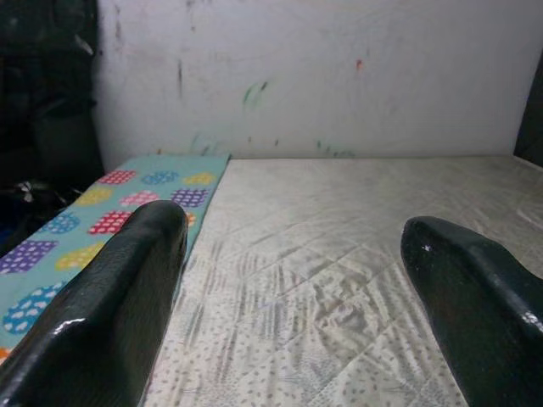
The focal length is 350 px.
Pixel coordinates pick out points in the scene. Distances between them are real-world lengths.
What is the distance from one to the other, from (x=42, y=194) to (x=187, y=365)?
3.179ft

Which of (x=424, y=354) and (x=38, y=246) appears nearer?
(x=424, y=354)

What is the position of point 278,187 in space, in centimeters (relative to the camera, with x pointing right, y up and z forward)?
(1.1, 4.5, 115.7)

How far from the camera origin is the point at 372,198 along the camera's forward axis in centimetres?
107.6

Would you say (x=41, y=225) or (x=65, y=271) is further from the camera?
(x=41, y=225)

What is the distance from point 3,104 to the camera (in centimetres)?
102.3

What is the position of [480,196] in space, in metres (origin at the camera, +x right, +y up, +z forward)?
(0.651, 0.016, 1.096)

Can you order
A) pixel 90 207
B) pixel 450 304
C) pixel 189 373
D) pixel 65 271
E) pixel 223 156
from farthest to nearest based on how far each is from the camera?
1. pixel 223 156
2. pixel 90 207
3. pixel 65 271
4. pixel 189 373
5. pixel 450 304

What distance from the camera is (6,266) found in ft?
2.493

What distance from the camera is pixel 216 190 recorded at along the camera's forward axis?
1141mm

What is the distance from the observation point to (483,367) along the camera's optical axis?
68 millimetres

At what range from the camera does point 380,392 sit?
1.578 ft

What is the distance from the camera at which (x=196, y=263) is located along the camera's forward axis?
76.4 centimetres

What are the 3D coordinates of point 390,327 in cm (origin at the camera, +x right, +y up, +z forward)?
(19.7, -21.7, 59.2)

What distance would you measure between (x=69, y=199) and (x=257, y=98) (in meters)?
0.773

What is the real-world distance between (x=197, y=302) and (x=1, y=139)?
0.928m

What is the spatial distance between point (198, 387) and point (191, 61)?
1.188 metres

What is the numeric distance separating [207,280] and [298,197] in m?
0.471

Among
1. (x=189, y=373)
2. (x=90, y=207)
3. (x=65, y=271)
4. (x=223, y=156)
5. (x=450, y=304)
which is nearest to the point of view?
(x=450, y=304)

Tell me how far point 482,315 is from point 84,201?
1165 mm

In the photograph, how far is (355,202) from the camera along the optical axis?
1.056 metres

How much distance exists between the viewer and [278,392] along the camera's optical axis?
481 millimetres

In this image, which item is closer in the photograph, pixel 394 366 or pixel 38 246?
pixel 394 366
